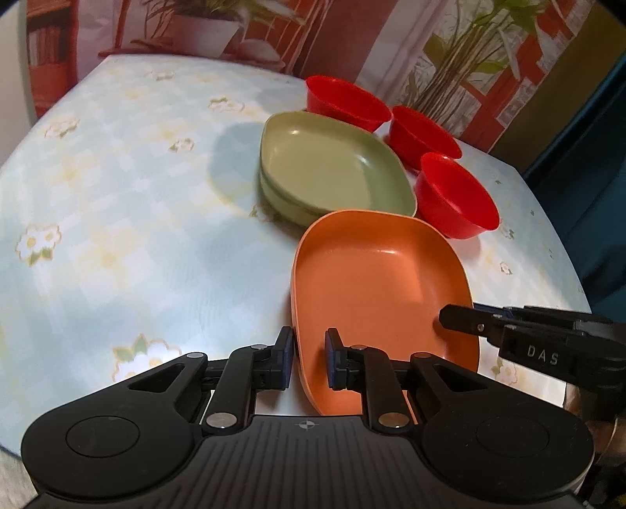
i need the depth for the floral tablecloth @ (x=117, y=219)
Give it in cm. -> about 18.7 centimetres
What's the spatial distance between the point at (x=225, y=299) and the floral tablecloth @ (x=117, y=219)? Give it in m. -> about 0.106 metres
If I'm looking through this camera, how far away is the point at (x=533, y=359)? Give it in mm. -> about 123 millimetres
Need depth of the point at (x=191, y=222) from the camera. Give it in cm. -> about 20.8 centimetres
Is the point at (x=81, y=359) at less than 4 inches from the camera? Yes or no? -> no
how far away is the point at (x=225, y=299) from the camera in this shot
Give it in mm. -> about 187 millimetres
